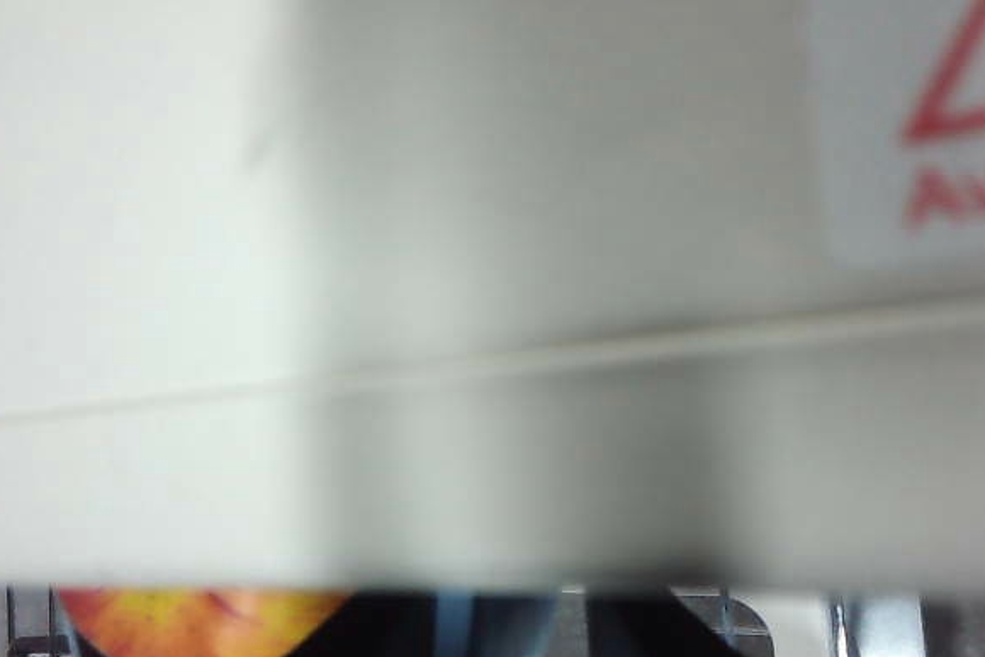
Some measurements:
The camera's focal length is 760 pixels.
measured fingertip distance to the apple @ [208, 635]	0.049 meters
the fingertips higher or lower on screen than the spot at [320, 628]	higher
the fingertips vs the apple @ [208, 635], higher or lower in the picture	higher
